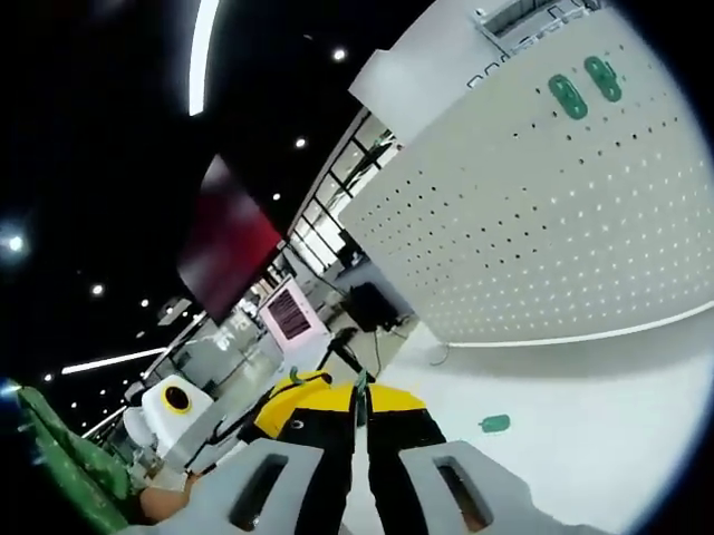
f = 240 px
1. Looking at this photo, is pixel (425, 263) or pixel (359, 139) farther from where the picture was taken?
Pixel (359, 139).
2. what depth is pixel (492, 447) at
Roughly 0.7 ft.
3. Camera distance of pixel (416, 106)?
Roughly 6.7 ft.
4. What is the distance between pixel (247, 304) and pixel (437, 107), measured point to point?
Roughly 16.7 ft.
